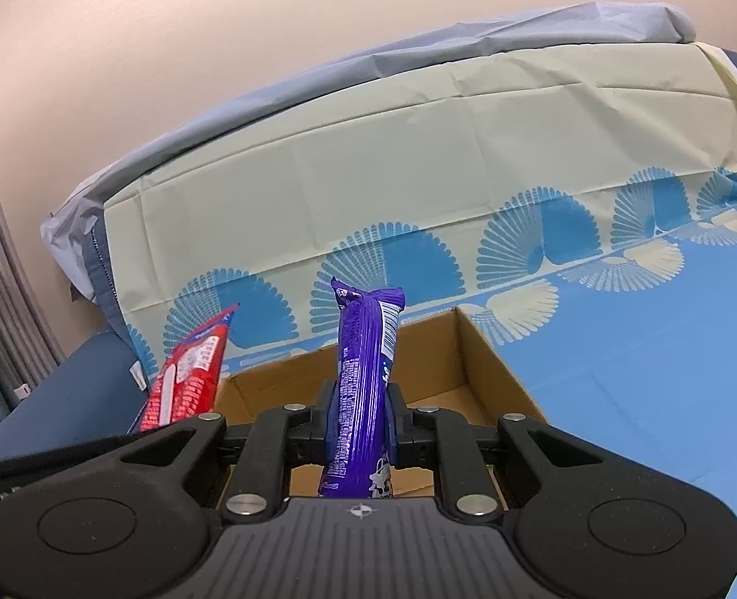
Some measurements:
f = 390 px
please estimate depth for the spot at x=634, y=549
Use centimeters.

3.9 cm

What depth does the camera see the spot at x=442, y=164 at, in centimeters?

64.7 cm

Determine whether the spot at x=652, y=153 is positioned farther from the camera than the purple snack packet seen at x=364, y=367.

yes

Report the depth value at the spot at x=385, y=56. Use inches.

24.7 in

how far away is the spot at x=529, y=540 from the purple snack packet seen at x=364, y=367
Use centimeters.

9.0 cm

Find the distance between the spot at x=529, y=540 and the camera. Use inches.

1.8 in

